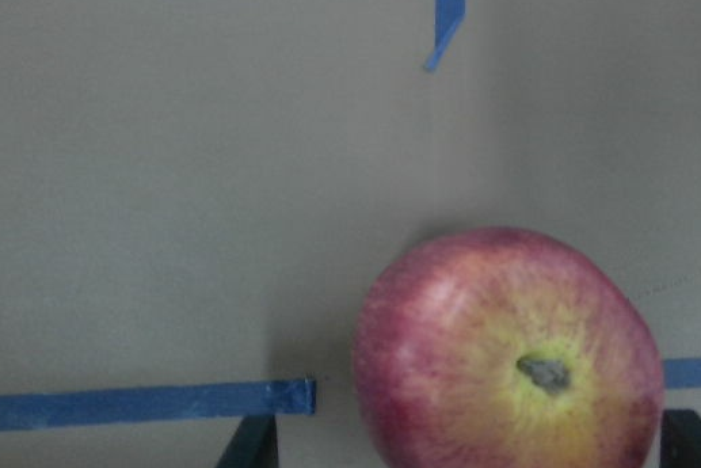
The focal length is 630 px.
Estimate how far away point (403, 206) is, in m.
0.20
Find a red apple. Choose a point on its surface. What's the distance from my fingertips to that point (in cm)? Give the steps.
Where the fingertips would meet: at (464, 426), depth ≈ 16.0 cm
Red apple: at (510, 368), depth ≈ 13.6 cm
Ahead = object depth - fingertip depth = 13.6 - 16.0 = -2.4 cm
Right of the fingertips ≈ 0.8 cm
Down from the fingertips ≈ -2.1 cm
Straight-line distance = √(ahead² + right² + down²) = √((-2.4)² + 0.8² + (-2.1)²) = 3.3 cm
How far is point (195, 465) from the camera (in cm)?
18.4
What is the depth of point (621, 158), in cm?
20.8
